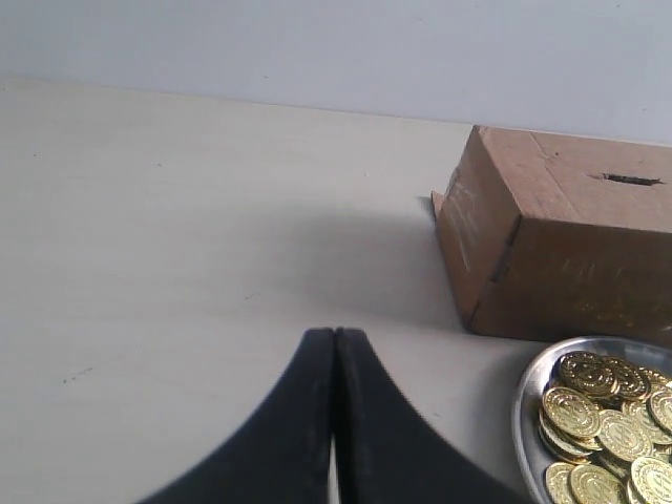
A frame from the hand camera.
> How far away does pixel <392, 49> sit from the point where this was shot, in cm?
62.2 cm
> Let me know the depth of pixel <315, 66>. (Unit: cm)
63.0 cm
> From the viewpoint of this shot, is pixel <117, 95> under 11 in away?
no
